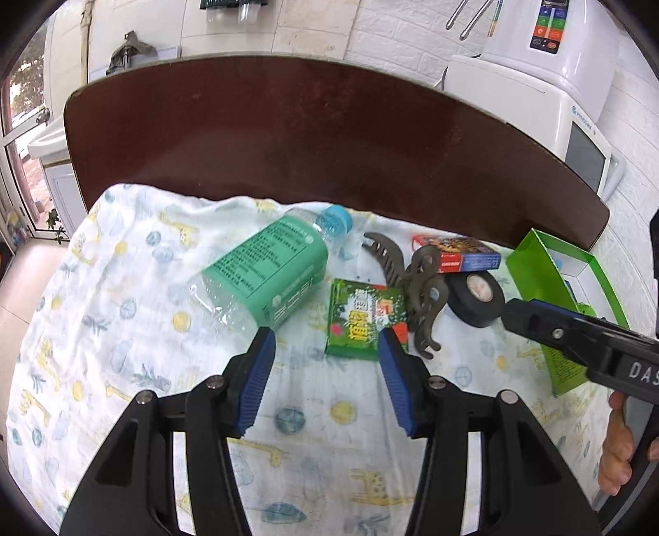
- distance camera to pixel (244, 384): 7.6 cm
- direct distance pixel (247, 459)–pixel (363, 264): 19.1 cm
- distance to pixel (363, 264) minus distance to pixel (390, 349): 13.8 cm
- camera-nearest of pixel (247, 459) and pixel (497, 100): Pixel (247, 459)
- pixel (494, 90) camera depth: 30.9 cm
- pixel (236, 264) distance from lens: 14.4 cm
